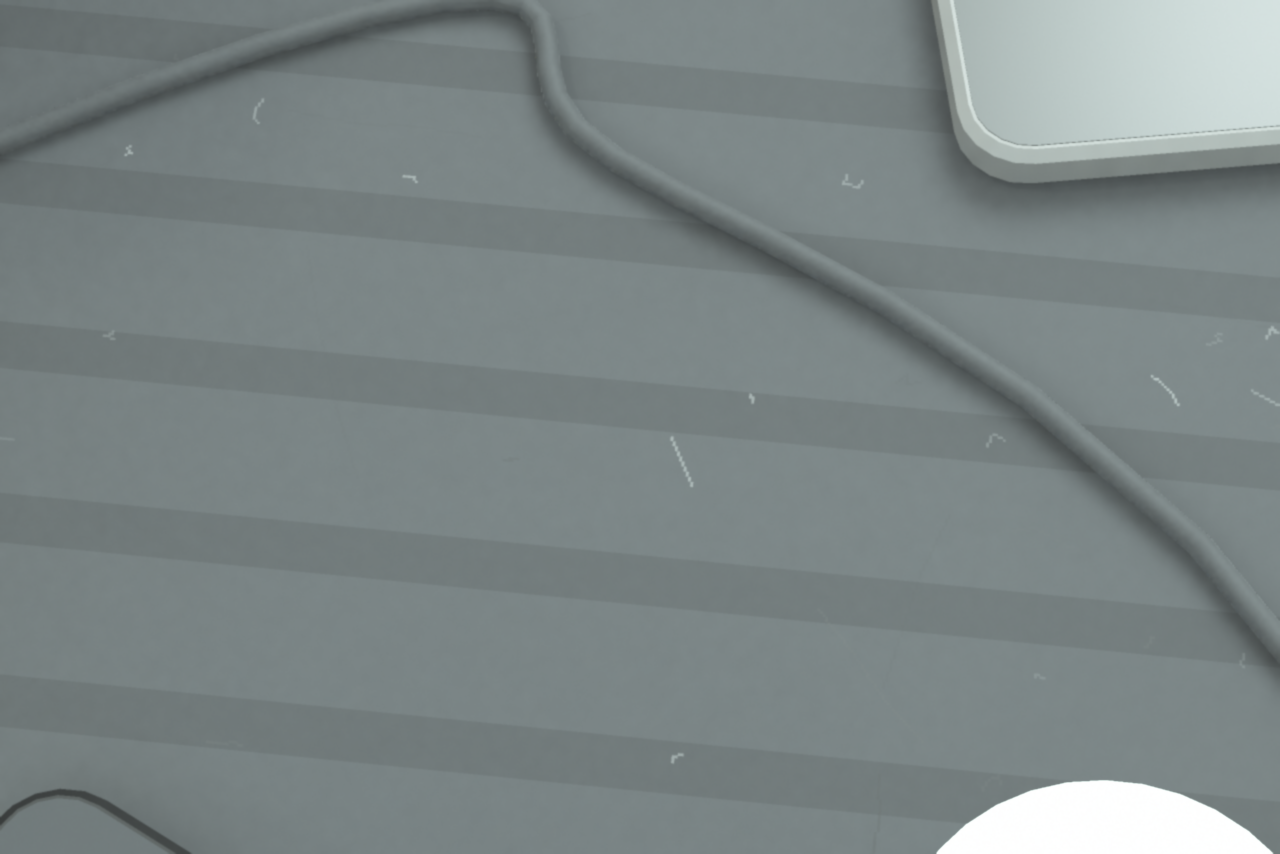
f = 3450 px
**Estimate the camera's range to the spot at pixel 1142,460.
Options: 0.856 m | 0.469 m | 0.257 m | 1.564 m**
0.469 m

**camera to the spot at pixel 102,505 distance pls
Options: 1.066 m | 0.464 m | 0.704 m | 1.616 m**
0.464 m

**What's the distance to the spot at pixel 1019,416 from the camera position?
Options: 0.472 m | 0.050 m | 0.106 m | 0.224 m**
0.472 m

